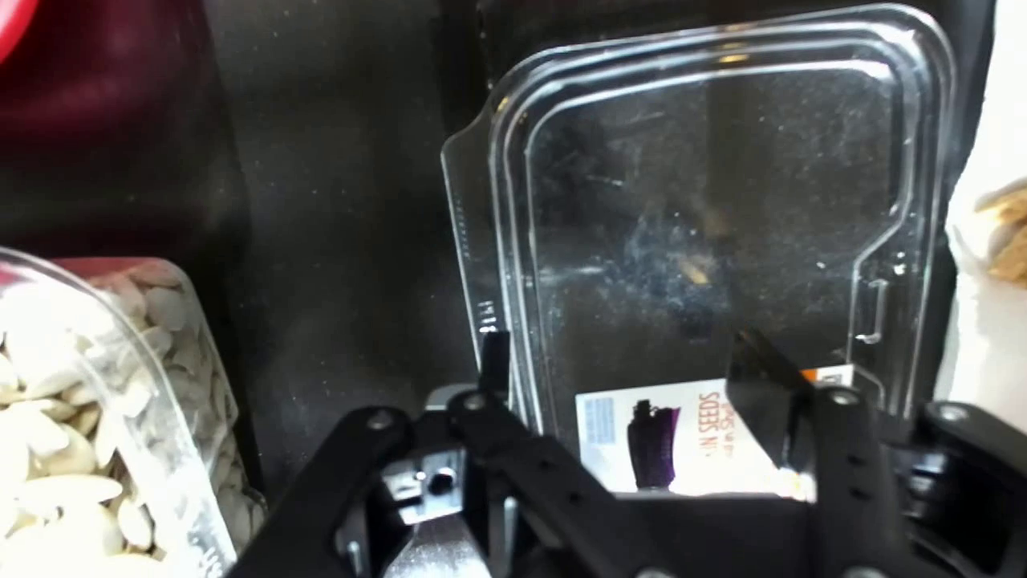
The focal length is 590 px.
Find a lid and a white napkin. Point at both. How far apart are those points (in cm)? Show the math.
Lid: pixel (704, 161), depth ≈ 16.6 cm
White napkin: pixel (982, 376), depth ≈ 19.7 cm
Difference across the image ≈ 12.2 cm
Depth difference = 19.7 - 16.6 = 3.1 cm
Distance = sqrt(difference across the image^2 + depth difference^2) = sqrt(12.2^2 + 3.1^2) = 12.6 cm
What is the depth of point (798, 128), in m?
0.164
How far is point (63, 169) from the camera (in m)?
0.159
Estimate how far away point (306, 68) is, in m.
0.152
